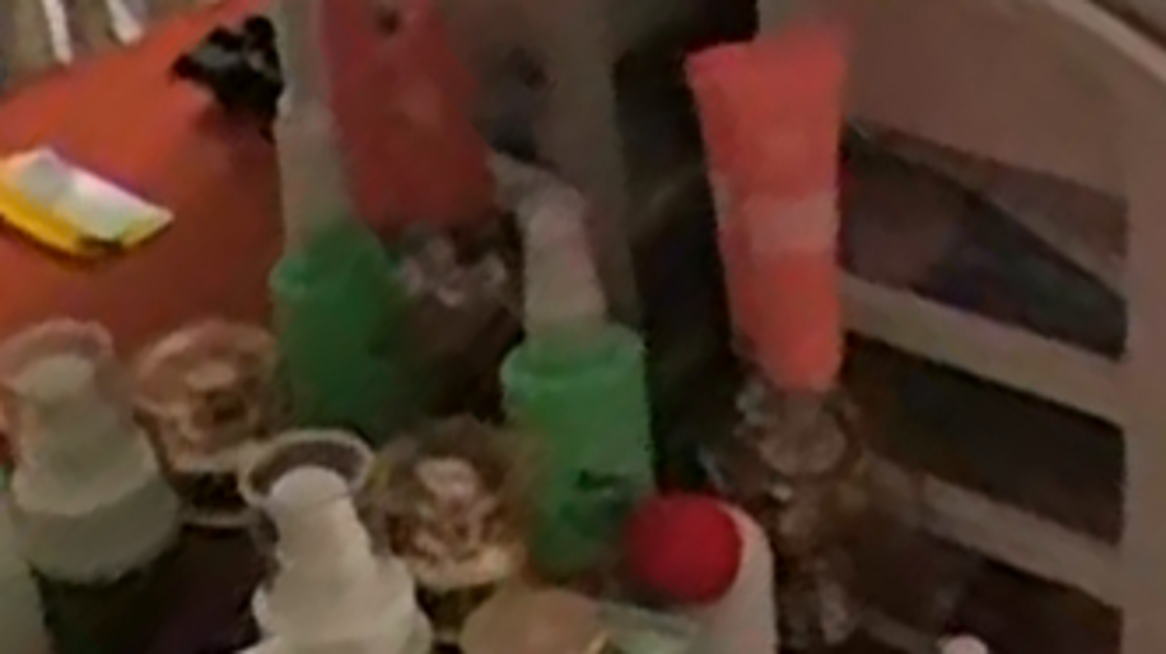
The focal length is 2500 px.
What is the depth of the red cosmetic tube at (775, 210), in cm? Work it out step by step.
Edges: (789, 27), (789, 393)
Real span ≈ 10.0 cm
Span in pixels = 393 - 27 = 366 px
Depth = focal length × real span / span in pixels = 2500 × 10.0 / 366 = 68.3 cm
